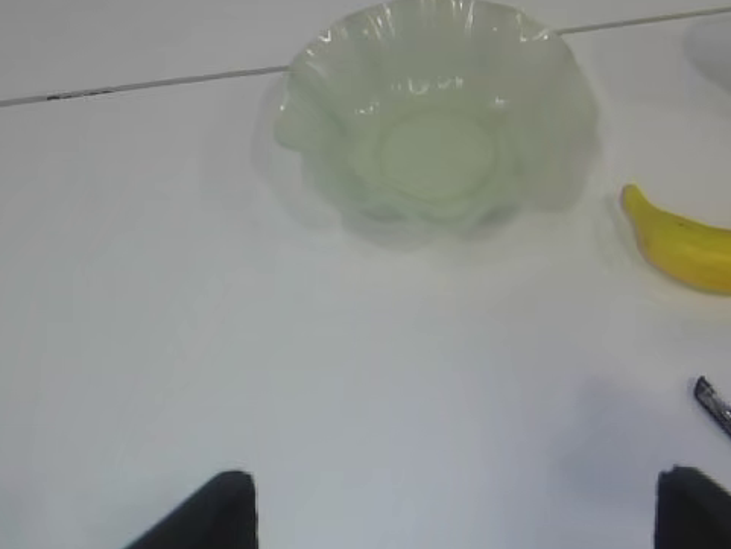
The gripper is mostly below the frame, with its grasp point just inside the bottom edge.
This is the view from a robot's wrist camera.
Operator: how far left-right is the yellow banana relative to the hand
(in millimeters) A rough figure will do.
Robot: right 169
Operator: Forward gap along the gripper's pointing direction between gripper tips and the yellow banana, in millimeters? A rough figure will do.
Robot: 359
